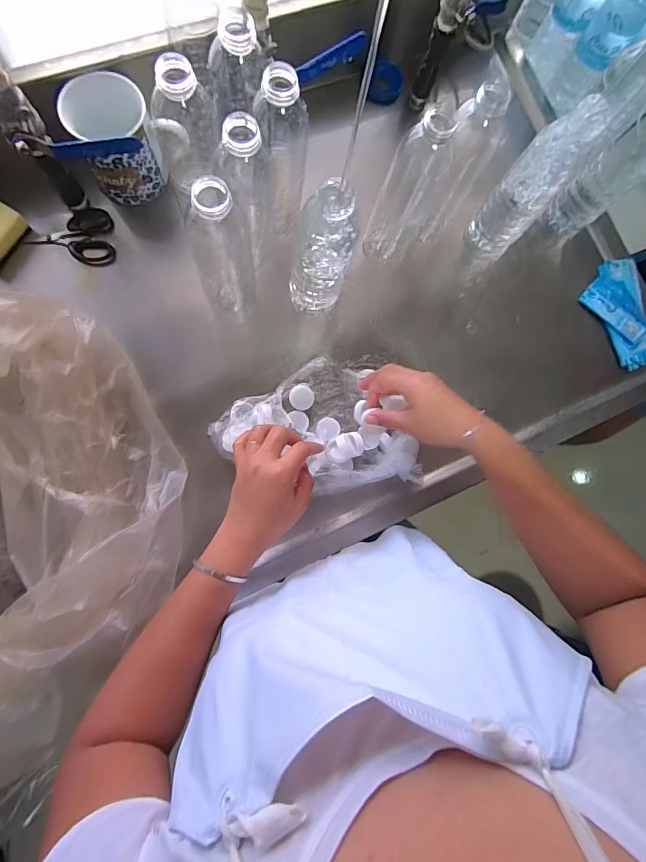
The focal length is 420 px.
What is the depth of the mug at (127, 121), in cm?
49.5
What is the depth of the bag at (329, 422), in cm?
51.8
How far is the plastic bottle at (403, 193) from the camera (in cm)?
49.2
